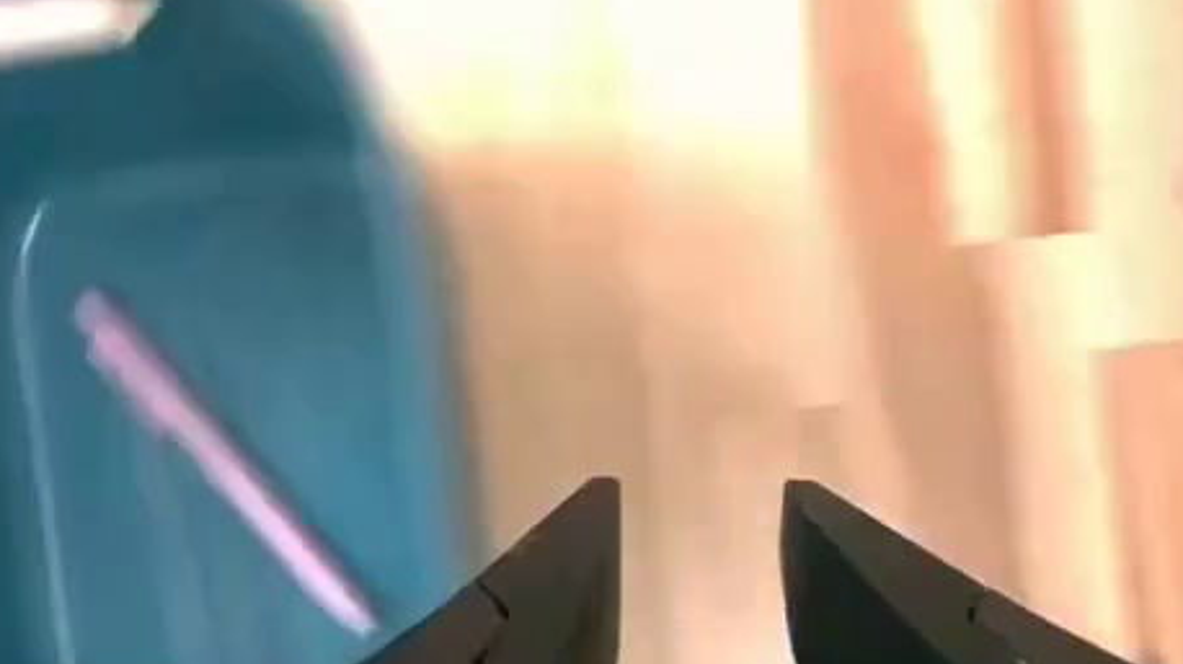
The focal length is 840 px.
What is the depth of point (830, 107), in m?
0.28
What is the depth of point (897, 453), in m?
0.28
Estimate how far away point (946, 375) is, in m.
0.28
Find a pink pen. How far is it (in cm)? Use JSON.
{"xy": [220, 463], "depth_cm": 28.2}
